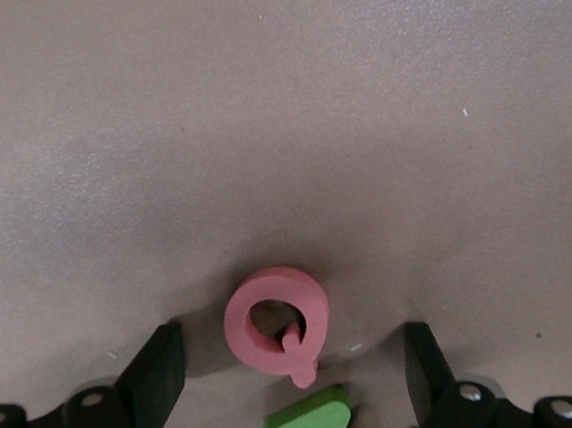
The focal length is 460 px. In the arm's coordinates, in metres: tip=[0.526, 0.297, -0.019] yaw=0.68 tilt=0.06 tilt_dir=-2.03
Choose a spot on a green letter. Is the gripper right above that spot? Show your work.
Green letter: pixel (312, 425)
Where the gripper would land: (293, 338)
Gap right in the image ~ 0.008 m
Gap up in the image ~ -0.019 m
Image right, in the arm's axes = (cos(yaw), sin(yaw)) = (cos(0.68), sin(0.68)) = (0.778, 0.629)
Image up, in the arm's axes = (-sin(yaw), cos(yaw)) = (-0.629, 0.778)
Move = gap right * image right + gap up * image up = 0.008 * (0.778, 0.629) + (-0.019) * (-0.629, 0.778) = (0.018, -0.010) m
New position = tip + move = (0.526, 0.297) + (0.018, -0.010) = (0.544, 0.287) m
Length of the move = sqrt(0.018**2 + (-0.010)**2) = 0.021 m
Lined up (within 0.02 m)? 0.021 >= 0.02, so no
